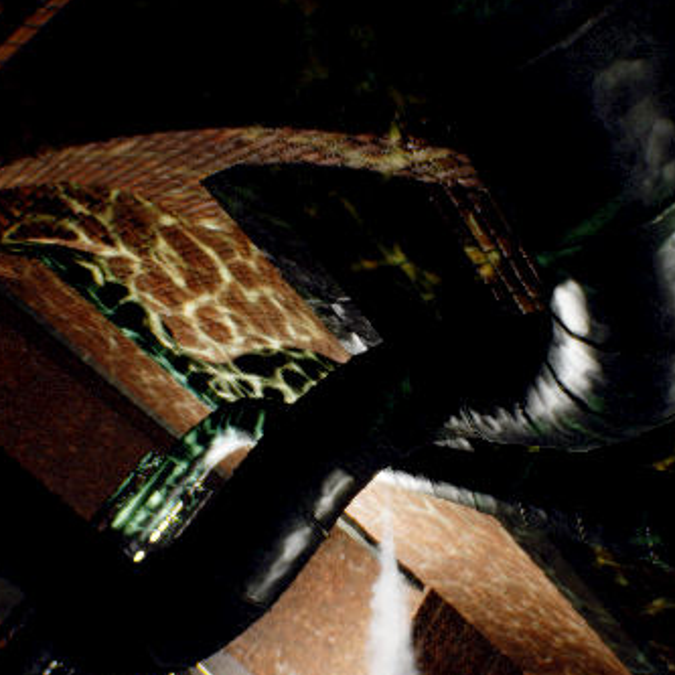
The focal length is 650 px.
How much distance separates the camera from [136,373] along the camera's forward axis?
1270 cm

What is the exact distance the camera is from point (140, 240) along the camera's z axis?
6919 millimetres

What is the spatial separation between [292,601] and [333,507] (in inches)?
430

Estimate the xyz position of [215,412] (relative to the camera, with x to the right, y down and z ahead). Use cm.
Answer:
(-158, 104, 877)

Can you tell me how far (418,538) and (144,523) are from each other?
4.08 m

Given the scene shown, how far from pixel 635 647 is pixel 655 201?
6.40 m

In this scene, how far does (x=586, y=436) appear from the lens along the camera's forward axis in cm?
246

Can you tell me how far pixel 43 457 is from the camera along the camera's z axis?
17136 millimetres

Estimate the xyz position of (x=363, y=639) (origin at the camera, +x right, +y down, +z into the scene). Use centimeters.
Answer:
(51, 549, 1135)

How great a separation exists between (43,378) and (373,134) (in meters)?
16.1

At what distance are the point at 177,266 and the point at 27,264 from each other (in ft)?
17.1

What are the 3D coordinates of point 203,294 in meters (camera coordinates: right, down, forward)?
(-1.42, -0.43, 7.28)

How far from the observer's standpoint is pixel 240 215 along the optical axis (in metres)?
4.22

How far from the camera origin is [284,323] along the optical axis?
256 inches

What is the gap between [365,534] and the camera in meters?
10.5

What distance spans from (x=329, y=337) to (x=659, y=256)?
4.20 m

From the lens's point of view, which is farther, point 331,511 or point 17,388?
point 17,388

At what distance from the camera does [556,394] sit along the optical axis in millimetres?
2376

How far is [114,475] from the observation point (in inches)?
713
